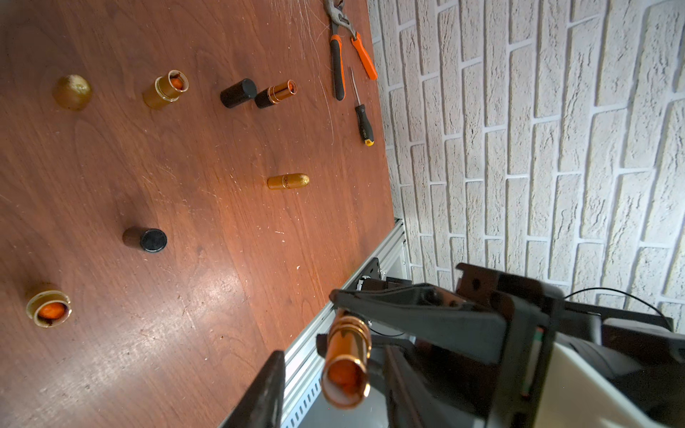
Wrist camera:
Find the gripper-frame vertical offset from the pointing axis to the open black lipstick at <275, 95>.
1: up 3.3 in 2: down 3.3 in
1
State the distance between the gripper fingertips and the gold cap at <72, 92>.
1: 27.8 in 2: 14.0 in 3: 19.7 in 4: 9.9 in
4
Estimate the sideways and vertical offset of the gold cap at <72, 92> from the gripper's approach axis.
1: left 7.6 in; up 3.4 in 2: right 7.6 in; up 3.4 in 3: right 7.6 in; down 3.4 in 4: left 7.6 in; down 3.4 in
1
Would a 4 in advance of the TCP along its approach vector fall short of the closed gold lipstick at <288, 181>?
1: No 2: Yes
2
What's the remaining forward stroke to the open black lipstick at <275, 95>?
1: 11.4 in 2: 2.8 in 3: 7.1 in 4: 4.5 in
1
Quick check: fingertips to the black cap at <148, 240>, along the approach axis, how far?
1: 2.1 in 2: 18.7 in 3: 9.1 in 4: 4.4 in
4
